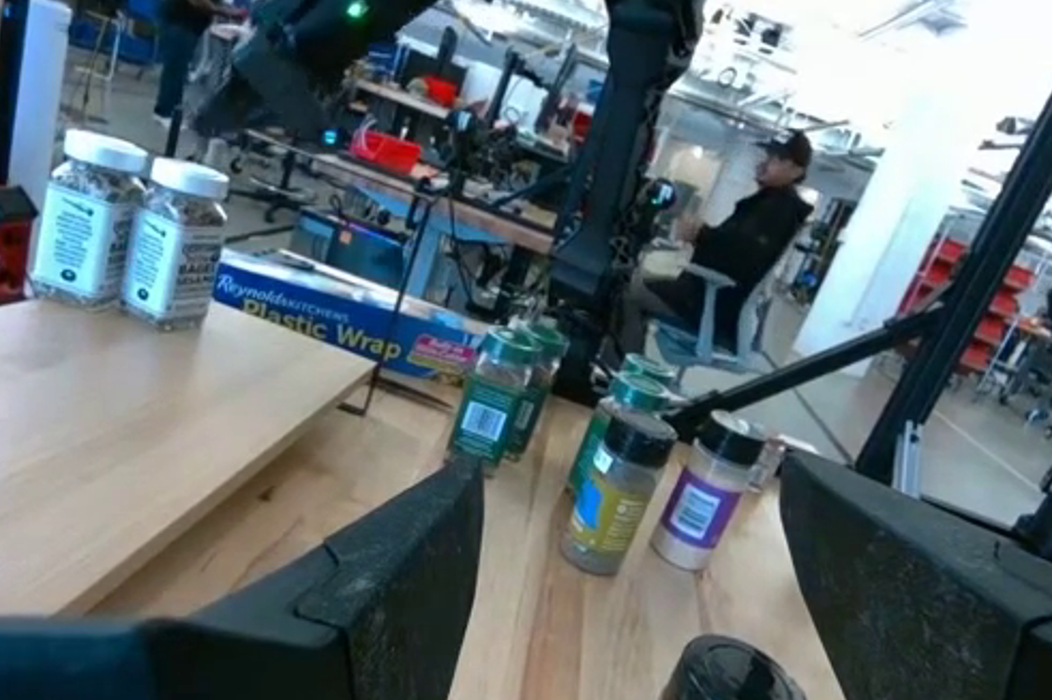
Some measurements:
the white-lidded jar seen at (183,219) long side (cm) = 10.7
